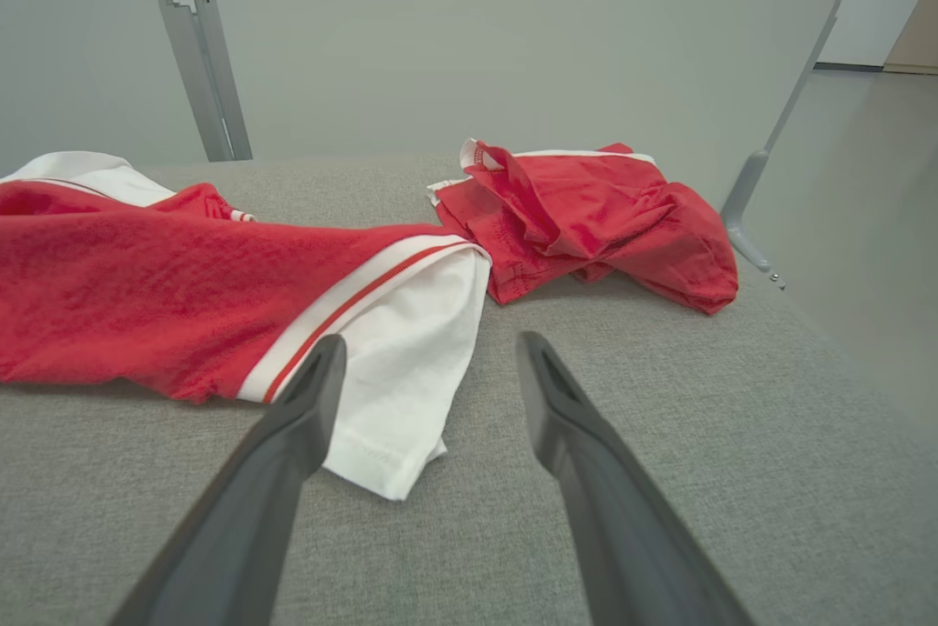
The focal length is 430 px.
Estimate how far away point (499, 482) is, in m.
0.182
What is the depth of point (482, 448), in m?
0.192
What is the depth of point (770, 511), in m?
0.178
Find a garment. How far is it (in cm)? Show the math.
Pixel: (571, 211)
Endpoints: (440, 217), (725, 232)
Size in the image = sqrt((725 - 440)^2 + (232 - 217)^2) = 285 px
Physical size ≈ 17.9 cm
Distance from the camera = focal length * physical size / size in the image = 430 * 17.9 / 285 = 27.0 cm
